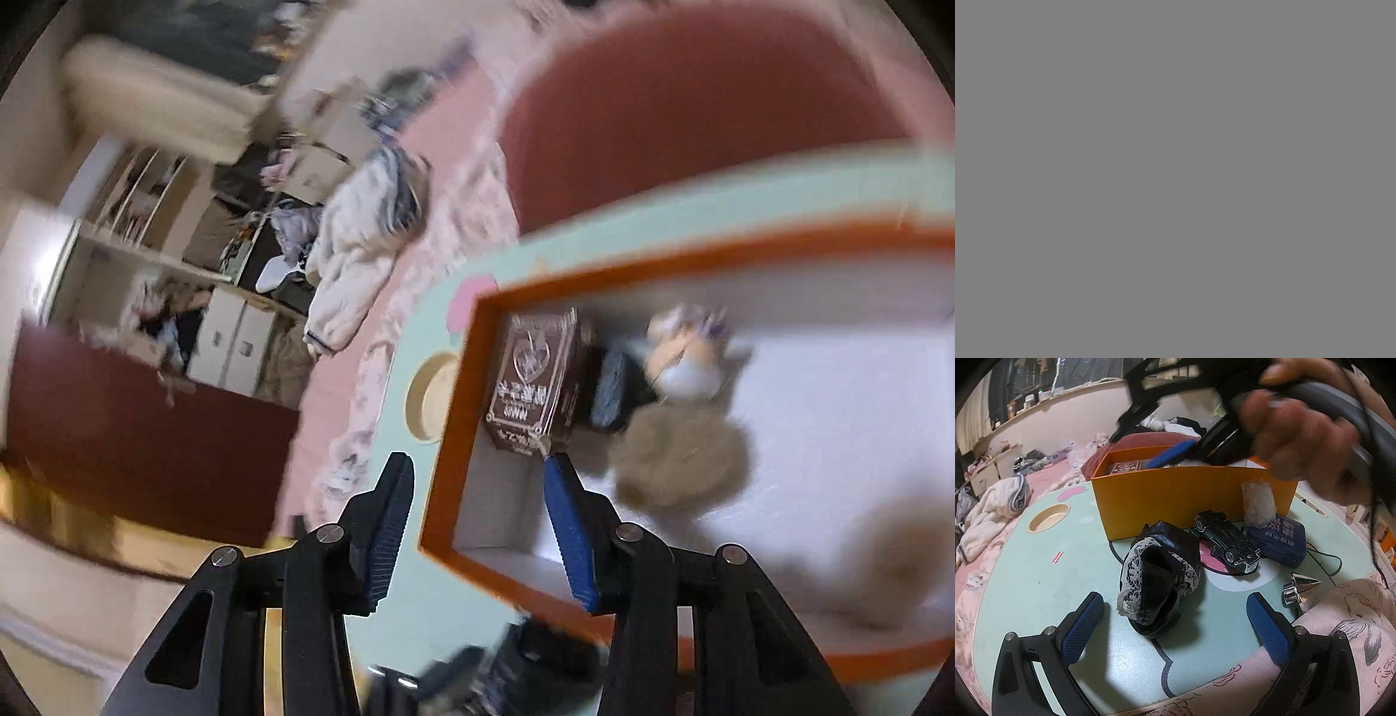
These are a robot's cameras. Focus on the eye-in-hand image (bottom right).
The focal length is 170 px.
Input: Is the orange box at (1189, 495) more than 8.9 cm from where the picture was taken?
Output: yes
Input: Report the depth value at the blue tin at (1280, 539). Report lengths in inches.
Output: 5.3 in
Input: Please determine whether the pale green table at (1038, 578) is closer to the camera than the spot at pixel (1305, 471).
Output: no
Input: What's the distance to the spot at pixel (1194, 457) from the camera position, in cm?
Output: 14.4 cm
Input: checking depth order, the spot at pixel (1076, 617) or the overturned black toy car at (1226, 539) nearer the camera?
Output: the spot at pixel (1076, 617)
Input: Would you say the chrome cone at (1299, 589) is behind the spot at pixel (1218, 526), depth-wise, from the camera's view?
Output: no
